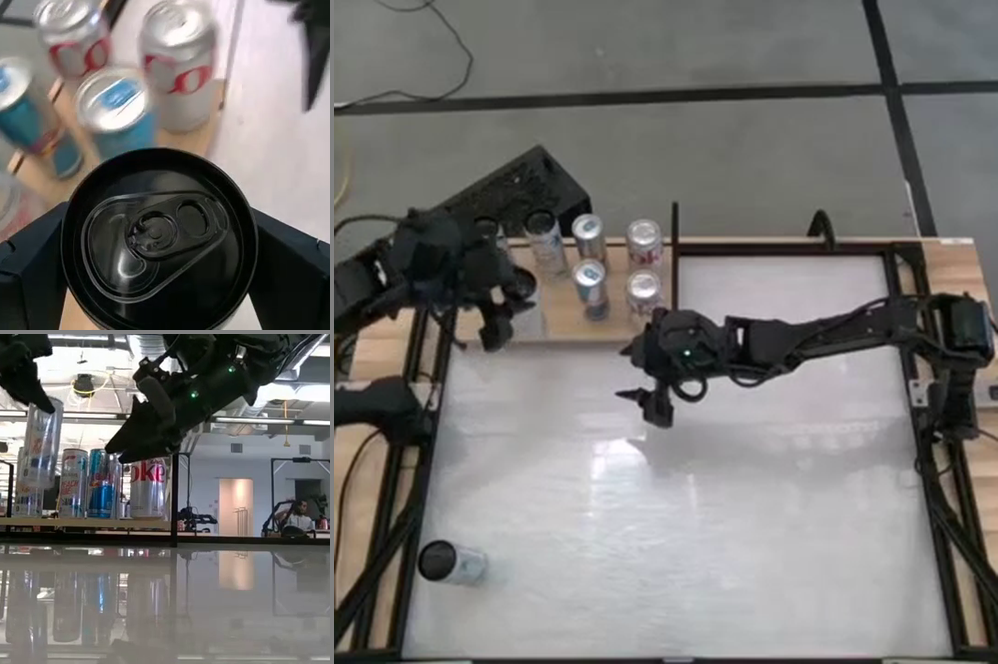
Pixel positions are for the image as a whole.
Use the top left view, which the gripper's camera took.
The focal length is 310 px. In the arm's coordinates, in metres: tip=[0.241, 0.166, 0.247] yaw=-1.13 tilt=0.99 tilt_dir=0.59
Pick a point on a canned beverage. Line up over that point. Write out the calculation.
Canned beverage: pixel (156, 238)
Going straight down, the gripper lands at: (153, 217)
Error right in the picture ≈ 0.003 m
Error up in the picture ≈ -0.015 m
Picture right, in the arm's axes = (cos(yaw), sin(yaw)) = (cos(-1.13), sin(-1.13)) = (0.427, -0.904)
Picture up, in the arm's axes = (-sin(yaw), cos(yaw)) = (0.904, 0.427)
Move = error right × picture right + error up × picture up = 0.003 × (0.427, -0.904) + (-0.015) × (0.904, 0.427) = (-0.012, -0.009) m
New position = tip + move = (0.241, 0.166) + (-0.012, -0.009) = (0.229, 0.157) m
Distance to move = √((-0.012)² + (-0.009)²) = 0.015 m
Lined up before the move (within 0.02 m)? 0.015 < 0.02, so yes
